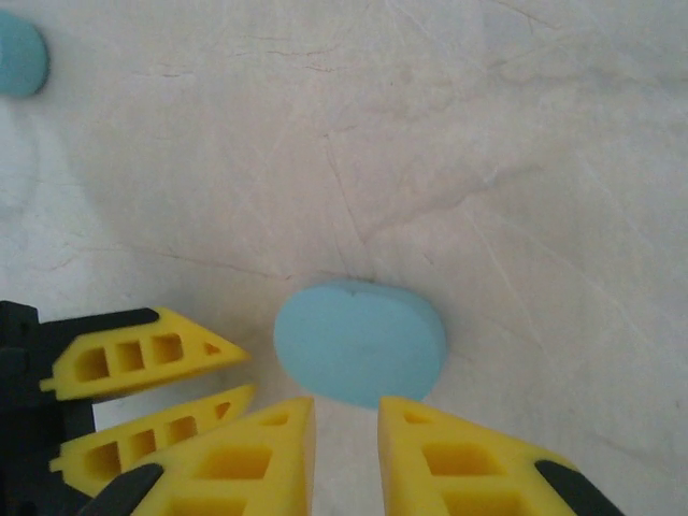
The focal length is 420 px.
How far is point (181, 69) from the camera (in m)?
0.182
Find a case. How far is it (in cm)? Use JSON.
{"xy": [360, 342], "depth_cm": 13.9}
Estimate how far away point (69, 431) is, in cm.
13.4
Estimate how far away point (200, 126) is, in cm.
18.2
